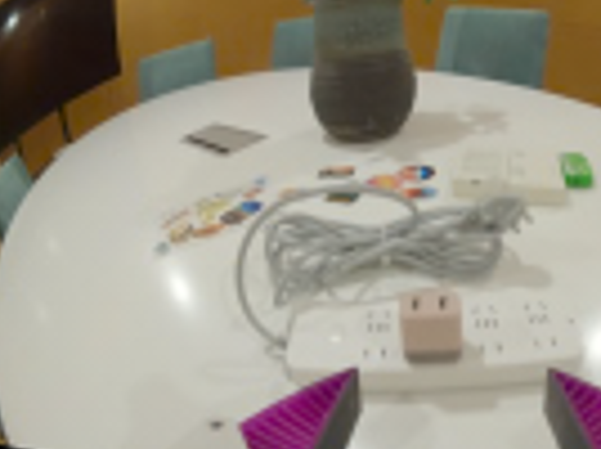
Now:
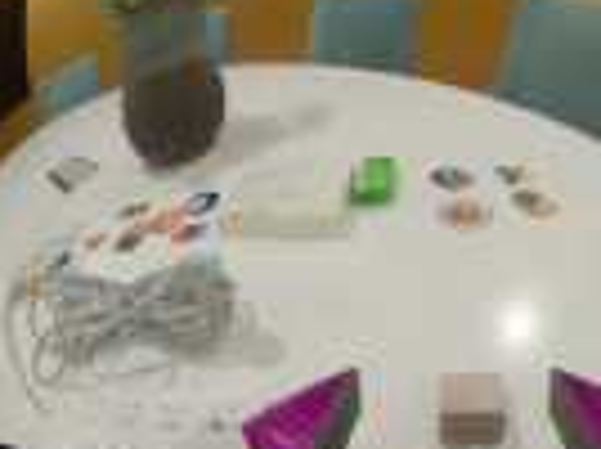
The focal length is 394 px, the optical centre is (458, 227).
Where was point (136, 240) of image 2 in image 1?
[355, 195]
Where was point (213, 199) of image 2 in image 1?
[428, 171]
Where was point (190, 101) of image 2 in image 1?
[395, 86]
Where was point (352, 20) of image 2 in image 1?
[483, 37]
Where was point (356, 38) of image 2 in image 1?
[487, 55]
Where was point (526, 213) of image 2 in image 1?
out of view
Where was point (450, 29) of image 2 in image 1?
[557, 53]
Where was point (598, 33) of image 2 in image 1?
out of view
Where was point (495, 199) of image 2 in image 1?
out of view
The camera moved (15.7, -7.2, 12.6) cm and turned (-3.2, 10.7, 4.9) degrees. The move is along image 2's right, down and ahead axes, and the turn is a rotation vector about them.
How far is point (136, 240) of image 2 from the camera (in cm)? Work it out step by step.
Same point in image 1: (355, 195)
Lens distortion: too large to triangulate
Estimated depth ≈ 36.4 cm
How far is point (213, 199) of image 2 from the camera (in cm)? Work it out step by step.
Same point in image 1: (428, 171)
Lens distortion: too large to triangulate
Estimated depth ≈ 43.9 cm
